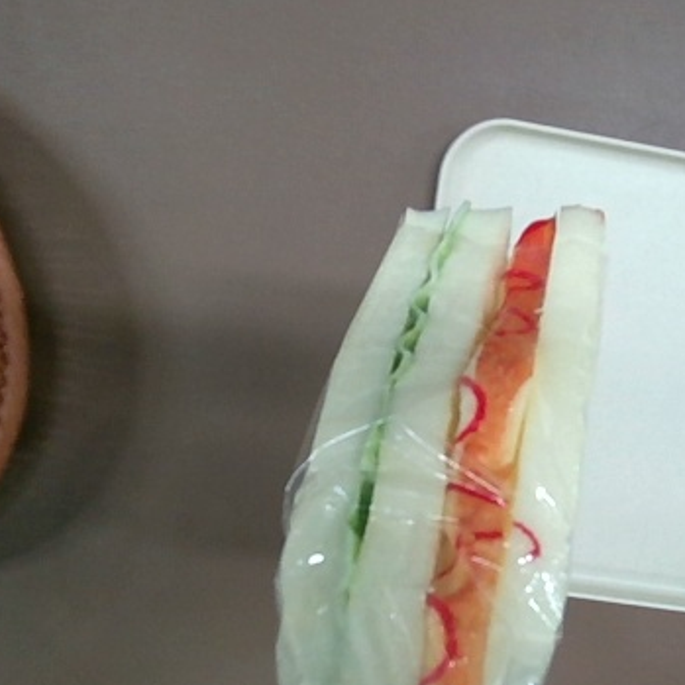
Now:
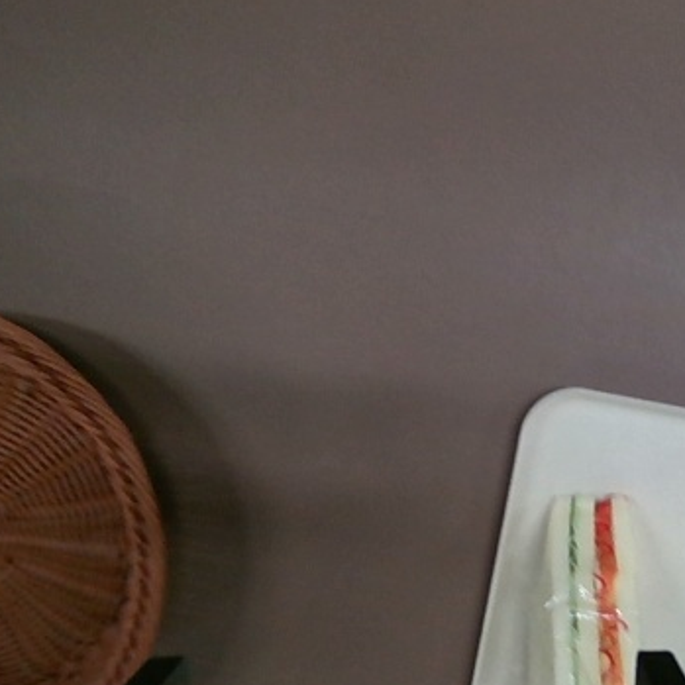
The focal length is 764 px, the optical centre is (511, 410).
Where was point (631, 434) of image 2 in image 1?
[569, 179]
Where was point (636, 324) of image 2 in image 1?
[573, 44]
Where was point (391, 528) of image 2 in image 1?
[299, 298]
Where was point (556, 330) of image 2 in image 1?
[479, 53]
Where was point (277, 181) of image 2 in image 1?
out of view
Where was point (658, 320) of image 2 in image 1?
[598, 39]
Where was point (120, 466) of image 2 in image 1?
out of view
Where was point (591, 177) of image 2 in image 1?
out of view
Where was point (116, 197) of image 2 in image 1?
out of view
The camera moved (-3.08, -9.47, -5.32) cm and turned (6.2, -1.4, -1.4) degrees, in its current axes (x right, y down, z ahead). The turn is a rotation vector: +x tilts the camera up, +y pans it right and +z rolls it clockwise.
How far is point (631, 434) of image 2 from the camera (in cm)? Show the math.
In image 1: (569, 179)
Lens distortion: small
Without the rotation = (569, 179) rotated by (-6.2, 1.4, 1.4) degrees = (591, 268)
Shift in y = 268 - 434 = -166 px
Pixels from centre = 268 - 410 = -142 px
Depth = (focal length * move down - pixels from centre * move ahead) / shift = (764 * (-9.47) - (-142) * (-5.32)) / (-166) = (-7235.08 - 755.44) / (-166) = -7990.52 / (-166) = 48.1 cm
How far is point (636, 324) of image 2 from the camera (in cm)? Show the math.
In image 1: (573, 44)
Lens distortion: small
Without the rotation = (573, 44) rotated by (-6.2, 1.4, 1.4) degrees = (596, 142)
Shift in y = 142 - 324 = -182 px
Pixels from centre = 142 - 410 = -268 px
Depth = (focal length * move down - pixels from centre * move ahead) / shift = (764 * (-9.47) - (-268) * (-5.32)) / (-182) = (-7235.08 - 1425.76) / (-182) = -8660.84 / (-182) = 47.6 cm
